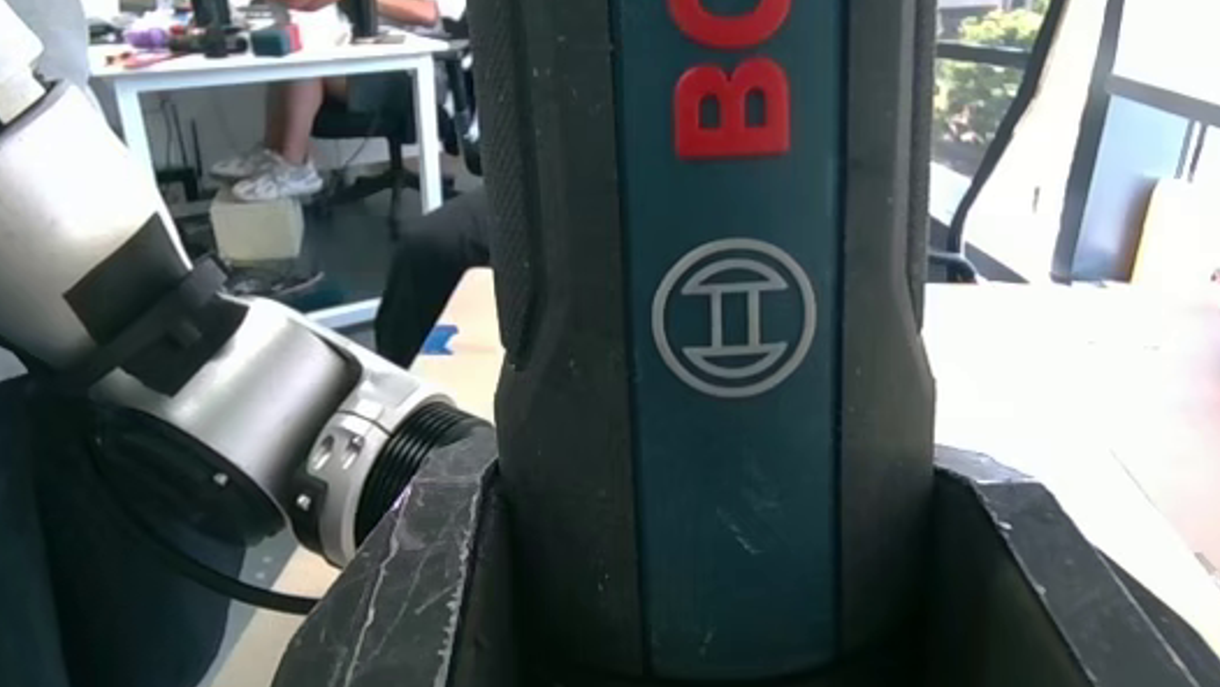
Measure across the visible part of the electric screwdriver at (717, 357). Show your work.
Physical size ≈ 3.2 cm
Opposite edges: (509, 357), (921, 357)
Size in the image = 921 - 509 = 412 px
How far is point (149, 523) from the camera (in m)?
0.28
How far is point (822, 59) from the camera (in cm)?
6.2
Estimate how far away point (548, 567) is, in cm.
7.6
